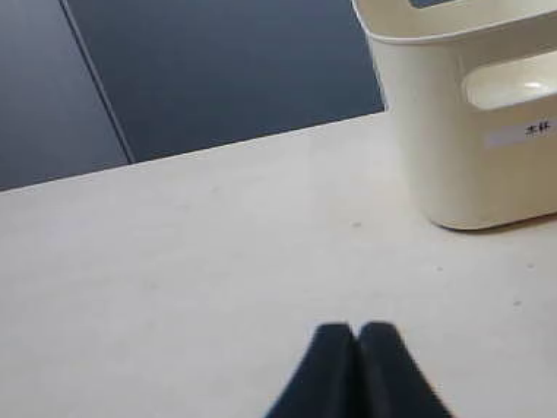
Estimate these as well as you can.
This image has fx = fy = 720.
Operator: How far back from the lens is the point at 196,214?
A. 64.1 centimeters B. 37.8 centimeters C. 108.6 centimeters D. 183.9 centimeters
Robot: A.
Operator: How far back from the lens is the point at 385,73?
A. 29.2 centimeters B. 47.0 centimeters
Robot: B.
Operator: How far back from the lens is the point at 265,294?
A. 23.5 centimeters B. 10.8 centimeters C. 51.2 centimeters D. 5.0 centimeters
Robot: C.
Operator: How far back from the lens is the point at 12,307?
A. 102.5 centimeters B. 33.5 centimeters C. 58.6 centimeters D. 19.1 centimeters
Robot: C.
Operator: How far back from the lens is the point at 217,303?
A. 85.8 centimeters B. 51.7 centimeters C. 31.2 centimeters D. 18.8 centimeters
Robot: B.
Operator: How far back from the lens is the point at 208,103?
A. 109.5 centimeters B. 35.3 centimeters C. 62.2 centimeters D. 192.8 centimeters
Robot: A.
